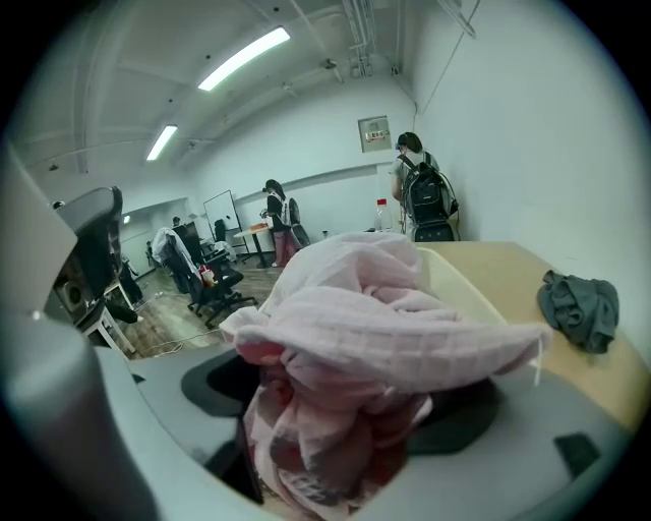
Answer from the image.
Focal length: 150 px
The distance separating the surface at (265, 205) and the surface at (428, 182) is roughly three hundred twelve centimetres.
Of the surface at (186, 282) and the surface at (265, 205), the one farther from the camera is the surface at (265, 205).
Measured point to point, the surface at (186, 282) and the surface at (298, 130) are two hundred ninety-two centimetres apart.
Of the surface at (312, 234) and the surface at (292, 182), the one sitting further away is the surface at (312, 234).
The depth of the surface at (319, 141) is two hundred twenty-six centimetres.
